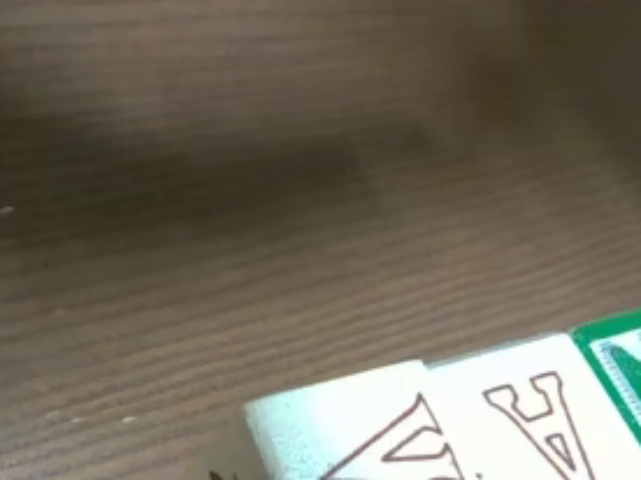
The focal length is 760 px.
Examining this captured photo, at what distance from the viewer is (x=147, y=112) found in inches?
7.50

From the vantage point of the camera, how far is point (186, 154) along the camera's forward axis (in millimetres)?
197

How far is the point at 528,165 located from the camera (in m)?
0.290

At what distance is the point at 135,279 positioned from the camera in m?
0.184

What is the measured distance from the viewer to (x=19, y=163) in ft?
0.550

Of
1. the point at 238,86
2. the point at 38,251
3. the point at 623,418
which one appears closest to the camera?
the point at 623,418

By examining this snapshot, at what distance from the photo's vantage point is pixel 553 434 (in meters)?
0.104

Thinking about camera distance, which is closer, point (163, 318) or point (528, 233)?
point (163, 318)

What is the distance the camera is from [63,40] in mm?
178

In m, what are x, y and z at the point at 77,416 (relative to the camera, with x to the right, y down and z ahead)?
(-0.057, 0.042, 0.171)

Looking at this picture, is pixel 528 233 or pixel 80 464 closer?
pixel 80 464

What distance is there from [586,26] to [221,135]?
18.3cm

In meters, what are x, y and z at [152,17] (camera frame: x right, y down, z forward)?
(-0.044, -0.058, 0.194)

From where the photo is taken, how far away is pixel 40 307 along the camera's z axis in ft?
0.549

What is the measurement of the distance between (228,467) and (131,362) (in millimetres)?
98

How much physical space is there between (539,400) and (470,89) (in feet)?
0.597

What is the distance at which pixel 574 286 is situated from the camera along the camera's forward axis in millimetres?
301

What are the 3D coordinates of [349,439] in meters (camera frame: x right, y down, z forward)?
(0.003, 0.024, 0.089)

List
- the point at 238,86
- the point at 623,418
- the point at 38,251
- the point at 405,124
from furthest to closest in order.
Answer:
the point at 405,124, the point at 238,86, the point at 38,251, the point at 623,418

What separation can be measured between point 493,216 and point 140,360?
0.143m

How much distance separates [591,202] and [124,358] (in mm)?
206

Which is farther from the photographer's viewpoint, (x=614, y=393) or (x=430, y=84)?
(x=430, y=84)
